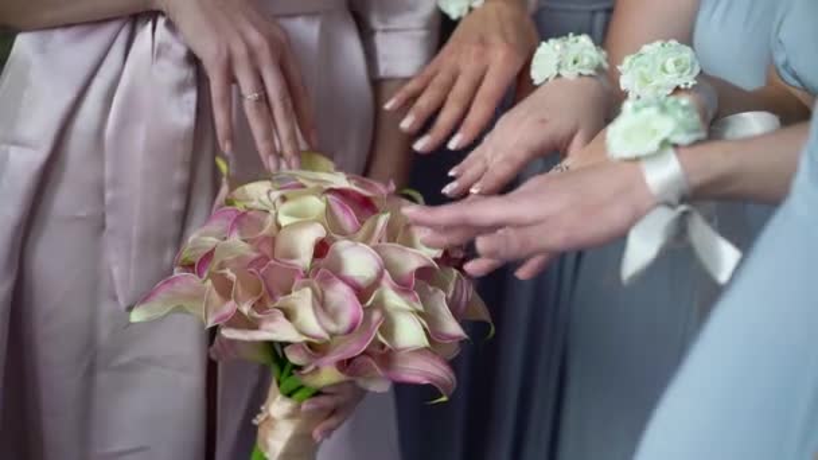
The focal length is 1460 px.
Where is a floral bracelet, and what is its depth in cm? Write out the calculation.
Position in the image: (567, 58)
Opposite edges: (532, 65), (606, 53)
Size in pixels = √((606 - 532)² + (65 - 53)²) = 75 px
True size ≈ 6.8 cm
Depth = focal length × true size / size in pixels = 1460 × 6.8 / 75 = 132.4 cm
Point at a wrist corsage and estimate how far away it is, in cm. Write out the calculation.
Position in the image: (666, 186)
Opposite edges: (643, 100), (717, 281)
Size in pixels = √((717 - 643)² + (281 - 100)²) = 196 px
True size ≈ 13.8 cm
Depth = focal length × true size / size in pixels = 1460 × 13.8 / 196 = 102.8 cm
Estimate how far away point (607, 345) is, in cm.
148.8
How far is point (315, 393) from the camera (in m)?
1.19
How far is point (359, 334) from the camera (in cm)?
113.0
